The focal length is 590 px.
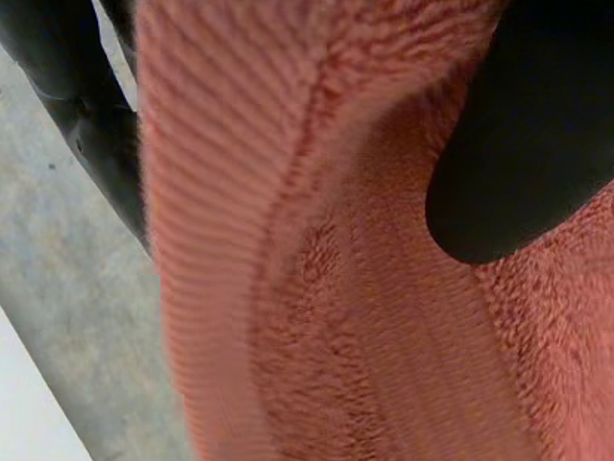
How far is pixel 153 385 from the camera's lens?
0.702 metres

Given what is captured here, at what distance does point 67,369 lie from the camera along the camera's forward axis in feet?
2.350

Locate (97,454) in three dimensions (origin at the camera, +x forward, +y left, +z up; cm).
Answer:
(71.0, 26.0, -27.8)

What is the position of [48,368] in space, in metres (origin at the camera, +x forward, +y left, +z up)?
(0.717, 0.319, -0.170)

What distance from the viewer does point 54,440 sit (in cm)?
65.9

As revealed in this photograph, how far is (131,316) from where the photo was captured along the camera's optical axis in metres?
0.708

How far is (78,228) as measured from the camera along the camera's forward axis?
0.709 m

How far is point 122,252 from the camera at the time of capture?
704 mm

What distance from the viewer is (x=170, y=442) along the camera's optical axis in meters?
0.706

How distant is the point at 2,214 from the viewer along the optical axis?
0.712 meters

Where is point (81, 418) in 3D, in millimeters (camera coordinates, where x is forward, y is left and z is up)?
(711, 279, -232)

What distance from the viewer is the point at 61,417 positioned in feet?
2.287
